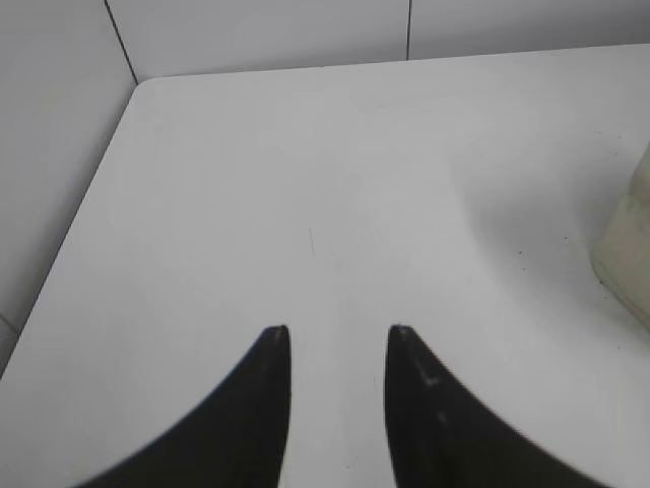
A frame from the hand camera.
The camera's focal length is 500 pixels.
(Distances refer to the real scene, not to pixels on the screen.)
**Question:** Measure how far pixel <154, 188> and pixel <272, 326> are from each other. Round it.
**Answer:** approx. 9 inches

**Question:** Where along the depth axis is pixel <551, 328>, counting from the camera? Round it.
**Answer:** approx. 15 inches

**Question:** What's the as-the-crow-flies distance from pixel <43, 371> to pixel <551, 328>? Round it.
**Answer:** approx. 16 inches

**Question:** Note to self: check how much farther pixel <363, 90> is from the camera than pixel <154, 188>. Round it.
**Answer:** approx. 4 inches

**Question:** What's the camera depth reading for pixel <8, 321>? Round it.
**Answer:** approx. 17 inches

